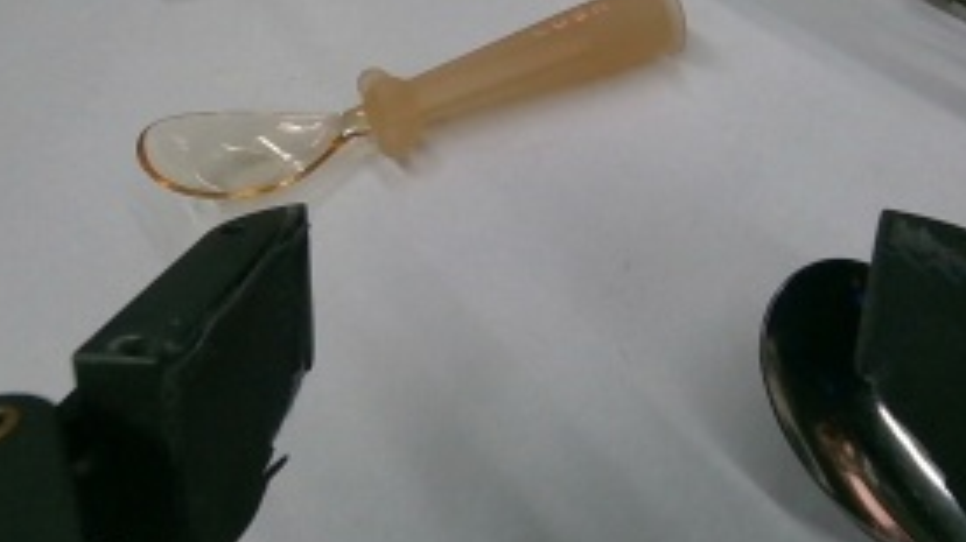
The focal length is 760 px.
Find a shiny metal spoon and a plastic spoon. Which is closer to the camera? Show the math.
Shiny metal spoon: pixel (873, 470), depth: about 11.0 cm
Plastic spoon: pixel (218, 152), depth: about 18.7 cm
Depths: 11.0 < 18.7
Closer: shiny metal spoon
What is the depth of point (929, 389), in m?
0.081
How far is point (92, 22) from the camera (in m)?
0.226
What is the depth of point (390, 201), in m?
0.172
